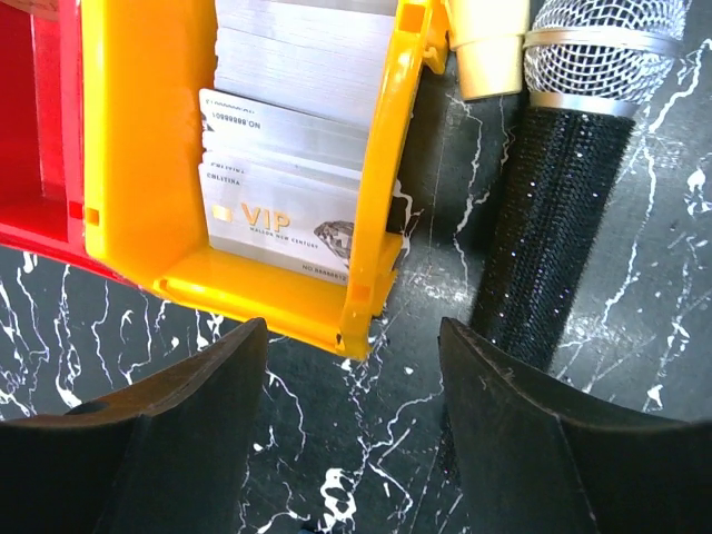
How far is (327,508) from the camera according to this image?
11.70 inches

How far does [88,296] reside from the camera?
0.973 ft

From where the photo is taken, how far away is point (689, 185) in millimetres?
185

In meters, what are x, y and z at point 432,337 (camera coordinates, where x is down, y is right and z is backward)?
(0.036, 0.041, -0.239)

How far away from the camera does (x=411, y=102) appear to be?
13.9cm

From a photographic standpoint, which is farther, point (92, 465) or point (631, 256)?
point (631, 256)

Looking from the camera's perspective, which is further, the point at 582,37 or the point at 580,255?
the point at 580,255

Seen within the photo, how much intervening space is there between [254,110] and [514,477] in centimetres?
18.0

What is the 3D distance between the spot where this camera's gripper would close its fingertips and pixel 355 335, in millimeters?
18

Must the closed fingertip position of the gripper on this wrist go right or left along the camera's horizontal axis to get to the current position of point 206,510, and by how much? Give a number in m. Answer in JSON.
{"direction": "left", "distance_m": 0.030}

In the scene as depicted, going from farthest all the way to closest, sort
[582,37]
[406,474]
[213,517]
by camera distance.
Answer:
[406,474], [582,37], [213,517]

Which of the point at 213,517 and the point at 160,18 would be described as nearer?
the point at 213,517

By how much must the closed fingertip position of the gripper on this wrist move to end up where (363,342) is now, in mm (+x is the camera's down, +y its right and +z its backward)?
(9, 4, -26)

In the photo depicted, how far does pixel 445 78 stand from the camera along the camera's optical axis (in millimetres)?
198

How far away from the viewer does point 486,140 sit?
202 millimetres

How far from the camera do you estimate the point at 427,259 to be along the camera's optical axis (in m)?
0.226

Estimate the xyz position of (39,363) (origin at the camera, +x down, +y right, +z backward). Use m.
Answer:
(0.071, -0.244, -0.331)

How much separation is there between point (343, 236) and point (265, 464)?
18.1cm

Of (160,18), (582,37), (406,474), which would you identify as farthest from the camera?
(406,474)

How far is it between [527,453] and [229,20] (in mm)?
203

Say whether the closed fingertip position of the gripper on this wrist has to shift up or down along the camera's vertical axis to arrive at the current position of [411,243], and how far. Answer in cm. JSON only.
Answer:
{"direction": "up", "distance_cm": 3.4}

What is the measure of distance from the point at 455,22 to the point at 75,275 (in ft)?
0.921

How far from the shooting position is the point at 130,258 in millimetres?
193

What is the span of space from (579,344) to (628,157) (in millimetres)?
92

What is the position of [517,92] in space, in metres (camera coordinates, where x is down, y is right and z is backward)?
(-0.079, 0.071, -0.192)

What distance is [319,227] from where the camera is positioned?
0.714 feet

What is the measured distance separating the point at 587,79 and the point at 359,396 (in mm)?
198
